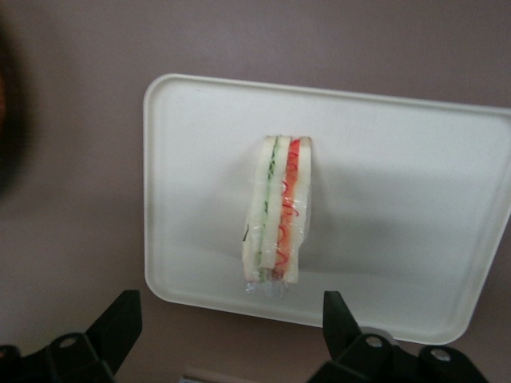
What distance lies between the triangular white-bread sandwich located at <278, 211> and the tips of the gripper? ~4.4 in
